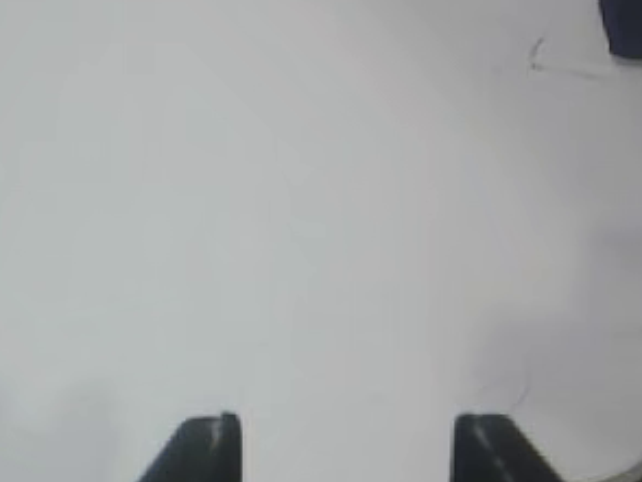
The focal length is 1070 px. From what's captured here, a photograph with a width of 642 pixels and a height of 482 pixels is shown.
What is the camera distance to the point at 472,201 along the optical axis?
1.340 ft

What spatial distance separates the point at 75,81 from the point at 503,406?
239mm

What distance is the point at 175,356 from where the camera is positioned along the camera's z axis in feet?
1.265

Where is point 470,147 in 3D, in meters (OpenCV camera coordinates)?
(0.059, -0.037, 0.423)

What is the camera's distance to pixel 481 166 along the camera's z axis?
1.368 ft

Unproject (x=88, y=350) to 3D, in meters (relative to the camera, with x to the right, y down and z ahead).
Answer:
(-0.084, 0.040, 0.392)

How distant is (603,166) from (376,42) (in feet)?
0.378

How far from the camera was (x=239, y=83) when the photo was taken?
1.506 ft

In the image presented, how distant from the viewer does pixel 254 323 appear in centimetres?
39.0

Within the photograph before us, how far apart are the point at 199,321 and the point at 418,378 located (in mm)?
83

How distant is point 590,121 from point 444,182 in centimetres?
6.4

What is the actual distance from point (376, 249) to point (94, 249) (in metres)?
0.110

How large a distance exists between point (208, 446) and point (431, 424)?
26.1 cm

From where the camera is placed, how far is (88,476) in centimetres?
36.4

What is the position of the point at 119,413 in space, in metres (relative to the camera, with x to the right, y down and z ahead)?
(-0.070, 0.060, 0.375)

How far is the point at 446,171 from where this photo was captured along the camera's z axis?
418 millimetres

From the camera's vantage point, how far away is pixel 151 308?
399 mm

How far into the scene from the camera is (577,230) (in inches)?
15.56
